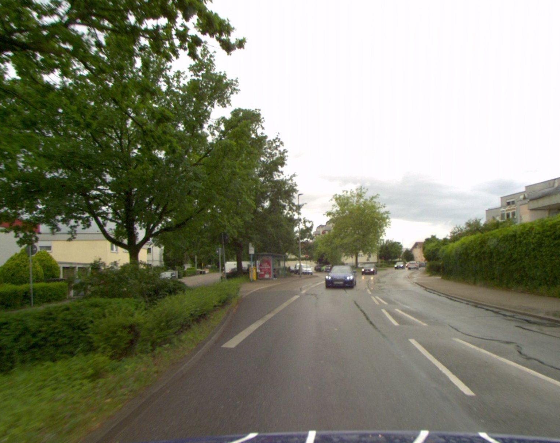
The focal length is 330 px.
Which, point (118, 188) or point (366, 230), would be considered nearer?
point (118, 188)

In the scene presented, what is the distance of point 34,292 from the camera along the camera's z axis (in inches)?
724

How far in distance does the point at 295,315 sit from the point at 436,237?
144ft

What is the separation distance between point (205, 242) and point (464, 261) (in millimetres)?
19658

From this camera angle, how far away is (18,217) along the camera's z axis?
46.1ft

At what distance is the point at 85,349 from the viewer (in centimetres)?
442

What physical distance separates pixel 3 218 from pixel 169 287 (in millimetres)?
7875

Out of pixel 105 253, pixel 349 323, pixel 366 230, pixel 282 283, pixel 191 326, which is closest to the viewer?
pixel 191 326

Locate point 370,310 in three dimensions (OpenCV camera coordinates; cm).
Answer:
(324, 311, 1105)

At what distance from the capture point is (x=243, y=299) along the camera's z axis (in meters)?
15.3

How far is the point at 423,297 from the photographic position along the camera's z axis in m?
14.9

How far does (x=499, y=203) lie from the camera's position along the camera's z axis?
60.3 meters

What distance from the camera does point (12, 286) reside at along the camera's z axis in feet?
68.3

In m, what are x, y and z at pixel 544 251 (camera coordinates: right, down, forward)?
(10.67, 1.16, 12.26)

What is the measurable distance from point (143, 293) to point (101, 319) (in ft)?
14.6

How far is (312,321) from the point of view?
9.30 metres

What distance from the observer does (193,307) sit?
7.25 metres

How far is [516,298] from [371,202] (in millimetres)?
53966

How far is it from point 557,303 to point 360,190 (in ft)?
211

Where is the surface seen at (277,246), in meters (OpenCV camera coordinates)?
(-0.08, 2.77, 35.52)

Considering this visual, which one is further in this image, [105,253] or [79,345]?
[105,253]

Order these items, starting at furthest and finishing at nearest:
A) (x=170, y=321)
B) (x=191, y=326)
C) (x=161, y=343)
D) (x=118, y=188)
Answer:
1. (x=118, y=188)
2. (x=191, y=326)
3. (x=170, y=321)
4. (x=161, y=343)

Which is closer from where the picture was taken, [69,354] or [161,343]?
[69,354]
